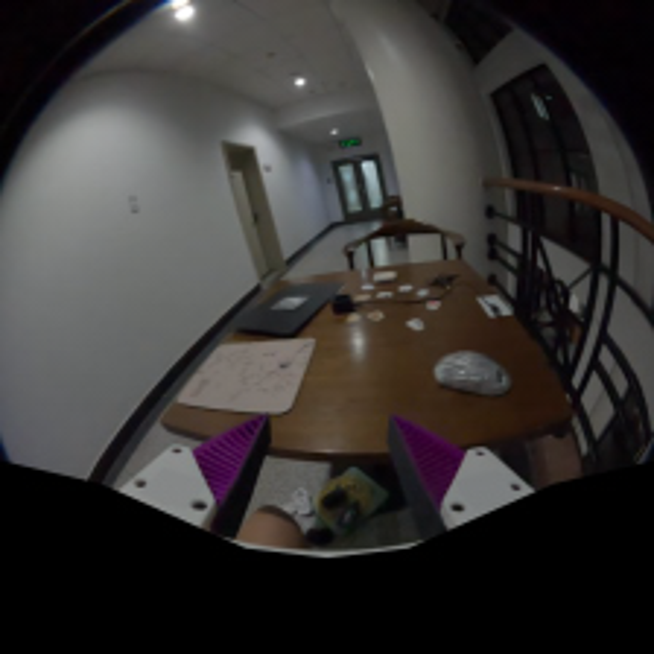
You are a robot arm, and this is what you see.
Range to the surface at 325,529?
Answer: ~77.5 centimeters
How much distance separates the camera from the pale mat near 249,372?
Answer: ~49.0 centimeters
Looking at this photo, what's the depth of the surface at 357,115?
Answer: ~342.7 centimeters
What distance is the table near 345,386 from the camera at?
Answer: ~40.5 centimeters
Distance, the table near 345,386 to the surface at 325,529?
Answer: ~80.8 centimeters
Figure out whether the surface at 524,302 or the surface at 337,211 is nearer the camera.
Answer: The surface at 524,302
